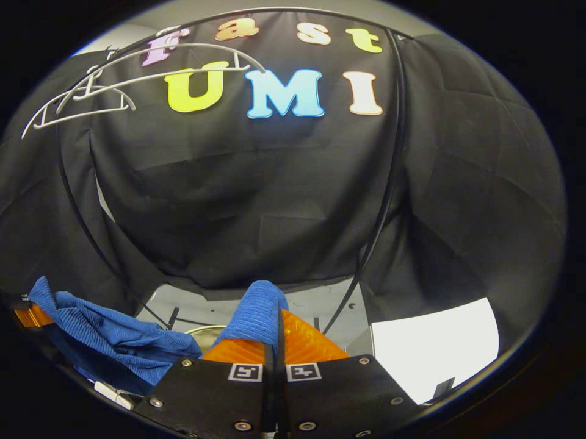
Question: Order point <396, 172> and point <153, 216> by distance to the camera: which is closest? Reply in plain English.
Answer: Between point <396, 172> and point <153, 216>, the lens is nearest to point <396, 172>.

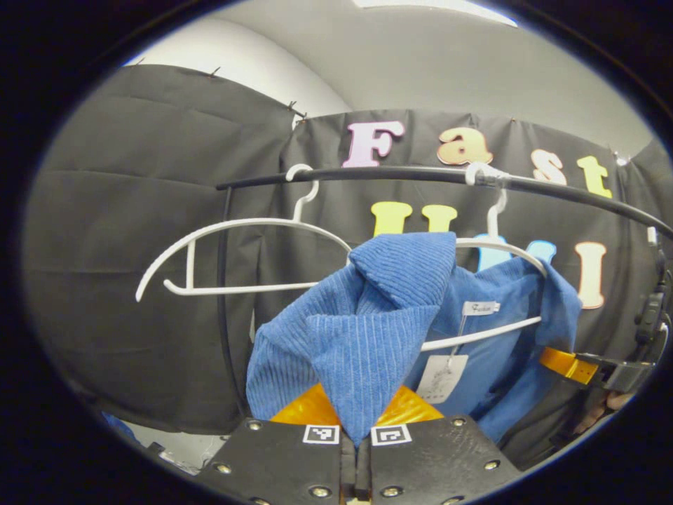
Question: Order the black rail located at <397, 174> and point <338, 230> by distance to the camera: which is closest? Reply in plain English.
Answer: Between the black rail located at <397, 174> and point <338, 230>, the lens is nearest to the black rail located at <397, 174>.

